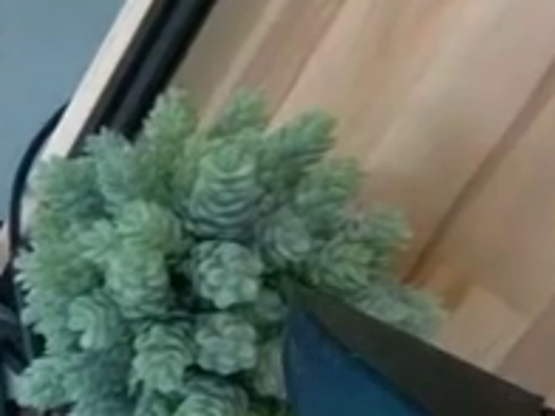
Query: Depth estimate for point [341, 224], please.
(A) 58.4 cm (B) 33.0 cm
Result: (B) 33.0 cm
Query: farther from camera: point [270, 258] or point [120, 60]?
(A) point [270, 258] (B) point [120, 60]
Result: (B) point [120, 60]
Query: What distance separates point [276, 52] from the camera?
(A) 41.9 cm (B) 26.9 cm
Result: (A) 41.9 cm
